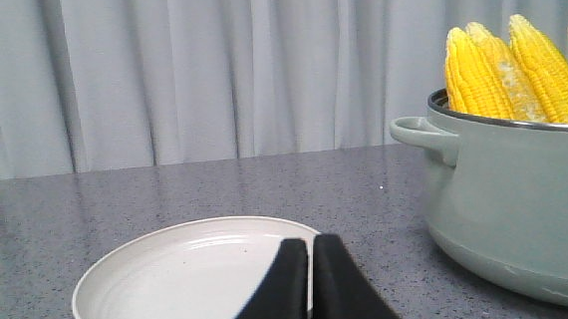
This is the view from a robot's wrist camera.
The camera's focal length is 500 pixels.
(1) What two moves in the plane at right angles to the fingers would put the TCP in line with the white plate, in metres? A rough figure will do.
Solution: Left 0.11 meters, then down 0.18 meters.
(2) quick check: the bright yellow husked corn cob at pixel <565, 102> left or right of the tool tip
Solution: Right.
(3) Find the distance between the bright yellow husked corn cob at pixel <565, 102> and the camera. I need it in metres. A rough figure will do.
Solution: Around 0.45 meters.
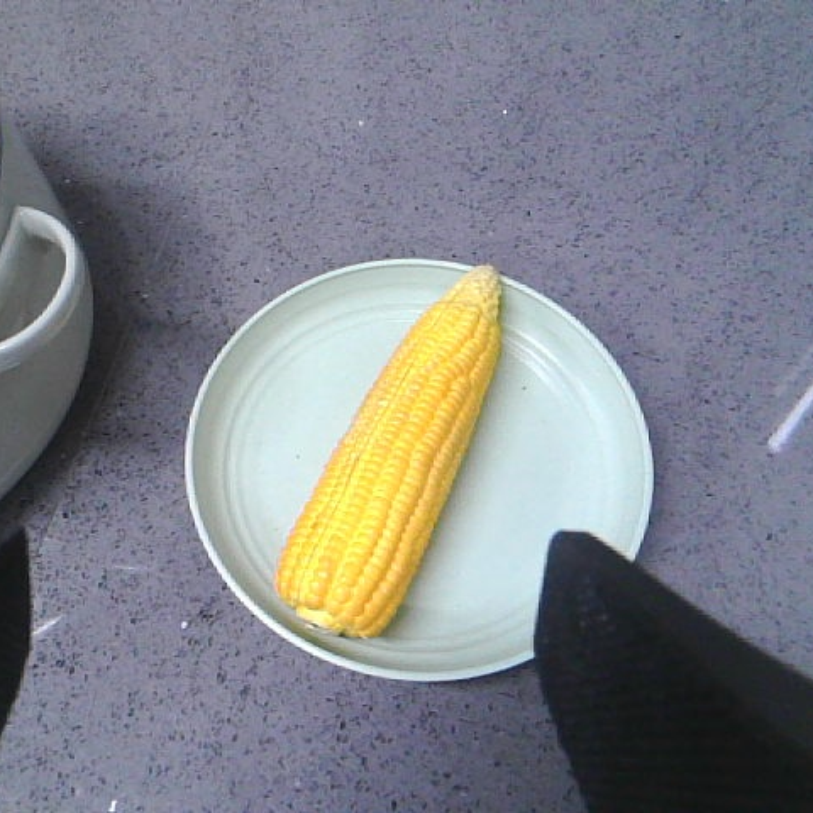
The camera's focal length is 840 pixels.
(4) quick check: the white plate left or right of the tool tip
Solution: Right.
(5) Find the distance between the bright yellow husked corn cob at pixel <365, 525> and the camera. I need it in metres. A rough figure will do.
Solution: Around 0.33 meters.
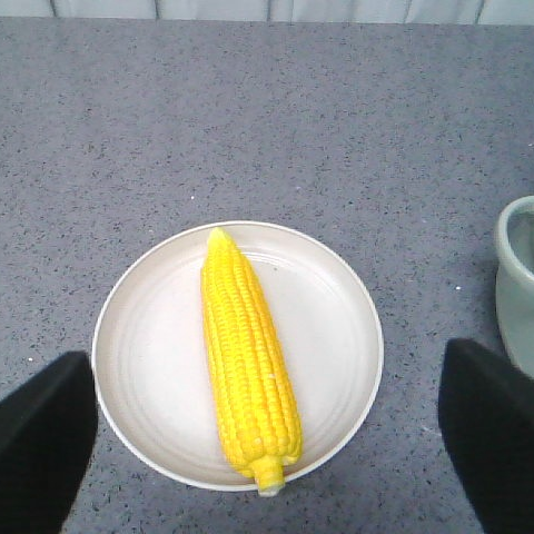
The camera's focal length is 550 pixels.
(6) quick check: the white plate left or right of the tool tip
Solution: Left.
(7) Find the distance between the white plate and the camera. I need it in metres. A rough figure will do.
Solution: Around 0.38 meters.
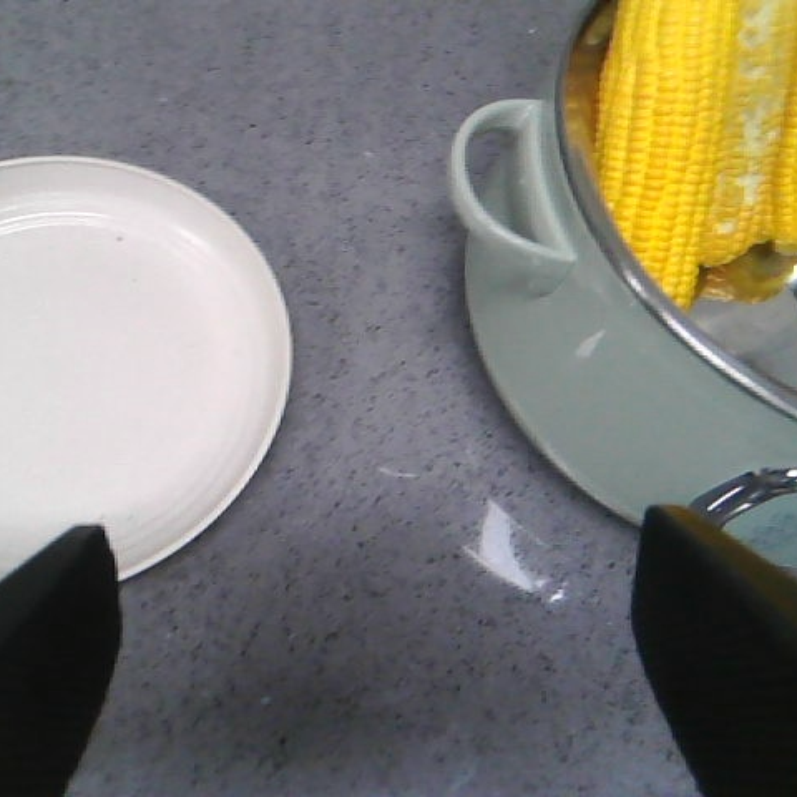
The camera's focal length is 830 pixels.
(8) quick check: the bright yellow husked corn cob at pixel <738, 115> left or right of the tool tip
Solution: Right.
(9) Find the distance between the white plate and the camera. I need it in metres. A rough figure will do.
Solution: Around 0.37 meters.
